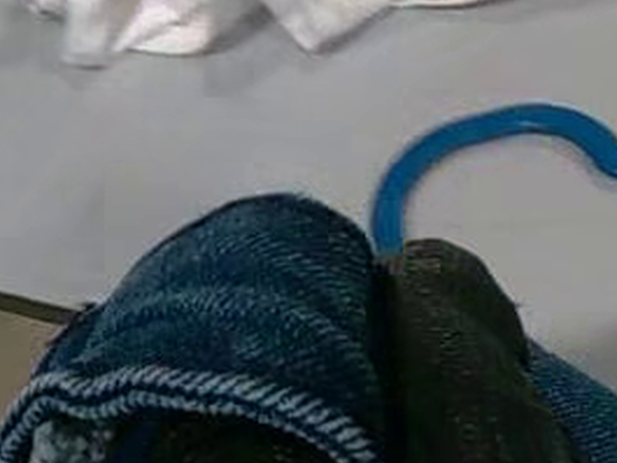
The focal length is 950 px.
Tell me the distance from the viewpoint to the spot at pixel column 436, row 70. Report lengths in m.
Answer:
0.254 metres.
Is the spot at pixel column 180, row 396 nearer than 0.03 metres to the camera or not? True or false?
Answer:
False.
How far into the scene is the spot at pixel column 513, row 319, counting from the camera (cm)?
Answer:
9.2 centimetres.
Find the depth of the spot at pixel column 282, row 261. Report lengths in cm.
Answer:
7.4 centimetres.
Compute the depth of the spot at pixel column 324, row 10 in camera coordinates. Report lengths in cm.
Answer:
27.1 centimetres.
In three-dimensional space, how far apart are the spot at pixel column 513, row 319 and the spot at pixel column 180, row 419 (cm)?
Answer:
4.1 centimetres.
